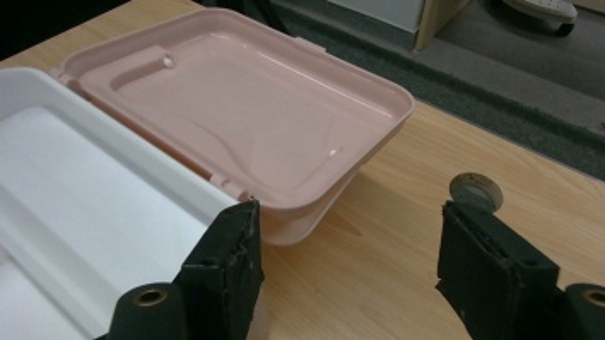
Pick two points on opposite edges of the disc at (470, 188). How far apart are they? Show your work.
Actual size ≈ 4.7 cm
Edge pixels: (452, 182), (502, 199)
Size in pixels = √((502 − 452)² + (199 − 182)²) = 53 px
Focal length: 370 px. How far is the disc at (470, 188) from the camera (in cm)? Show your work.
Depth = focal length × actual size / size in pixels = 370 × 4.7 / 53 = 32.8 cm
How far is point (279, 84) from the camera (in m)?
0.300
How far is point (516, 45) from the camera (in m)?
1.499
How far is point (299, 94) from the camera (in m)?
0.293
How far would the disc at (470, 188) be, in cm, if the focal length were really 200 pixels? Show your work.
Depth = focal length × actual size / size in pixels = 200 × 4.7 / 53 = 17.7 cm
